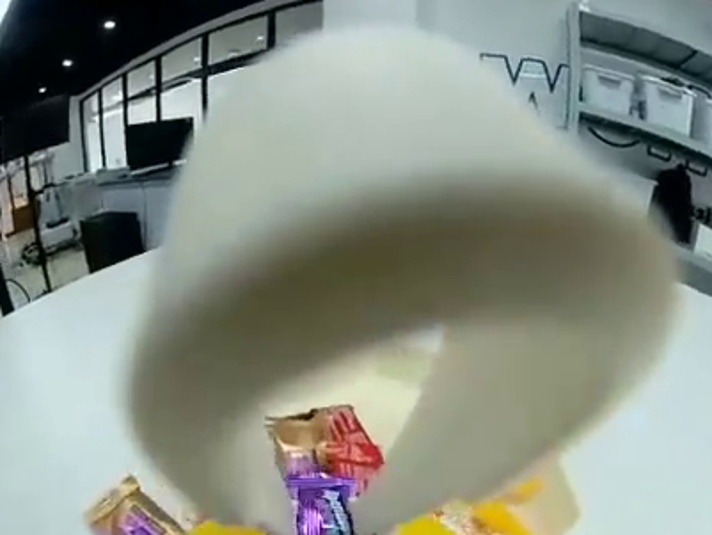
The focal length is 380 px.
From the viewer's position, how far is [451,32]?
2.161m

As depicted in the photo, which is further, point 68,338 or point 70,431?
point 68,338

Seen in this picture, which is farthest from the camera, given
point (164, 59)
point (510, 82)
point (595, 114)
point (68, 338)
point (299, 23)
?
point (164, 59)

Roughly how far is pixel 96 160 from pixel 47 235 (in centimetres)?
226.0

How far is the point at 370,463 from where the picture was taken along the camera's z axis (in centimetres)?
18.0

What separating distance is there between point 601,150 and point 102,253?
3.273 meters

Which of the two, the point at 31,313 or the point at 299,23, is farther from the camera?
the point at 299,23

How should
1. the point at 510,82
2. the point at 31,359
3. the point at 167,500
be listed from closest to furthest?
the point at 167,500 → the point at 31,359 → the point at 510,82

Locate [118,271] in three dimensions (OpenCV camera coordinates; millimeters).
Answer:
(-387, -10, 529)

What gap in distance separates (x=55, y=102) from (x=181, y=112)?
239.7cm

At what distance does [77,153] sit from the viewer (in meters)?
4.333

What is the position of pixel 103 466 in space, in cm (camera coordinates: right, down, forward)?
(-16.6, 12.4, 18.0)

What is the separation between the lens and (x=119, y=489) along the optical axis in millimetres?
154

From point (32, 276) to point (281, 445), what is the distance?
3587 mm

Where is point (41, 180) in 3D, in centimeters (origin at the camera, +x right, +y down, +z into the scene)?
(-342.1, -120.4, 304.8)

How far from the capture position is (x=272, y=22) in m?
3.104

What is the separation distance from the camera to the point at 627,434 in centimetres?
22.8

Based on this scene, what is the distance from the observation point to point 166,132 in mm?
2364

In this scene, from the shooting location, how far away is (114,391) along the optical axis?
0.252 m

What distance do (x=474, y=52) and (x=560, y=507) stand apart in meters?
2.665

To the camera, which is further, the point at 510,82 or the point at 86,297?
the point at 510,82

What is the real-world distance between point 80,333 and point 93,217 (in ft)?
7.602

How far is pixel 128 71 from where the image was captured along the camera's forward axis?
13.267 feet
